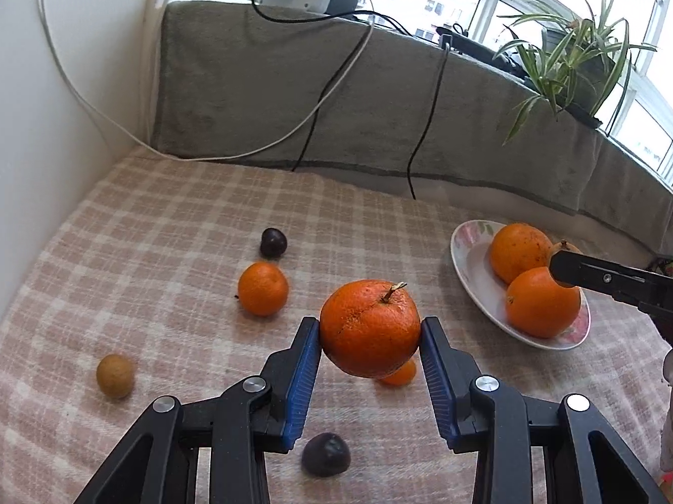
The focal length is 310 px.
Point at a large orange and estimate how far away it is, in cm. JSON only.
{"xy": [369, 318], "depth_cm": 10.7}
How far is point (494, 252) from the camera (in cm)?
30.7
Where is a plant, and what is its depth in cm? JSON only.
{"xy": [554, 72], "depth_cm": 24.7}
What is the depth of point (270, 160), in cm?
38.1
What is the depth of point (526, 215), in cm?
46.6
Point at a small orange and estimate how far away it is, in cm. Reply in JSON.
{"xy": [263, 287], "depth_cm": 20.1}
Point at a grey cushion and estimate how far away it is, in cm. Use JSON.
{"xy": [240, 77], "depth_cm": 30.2}
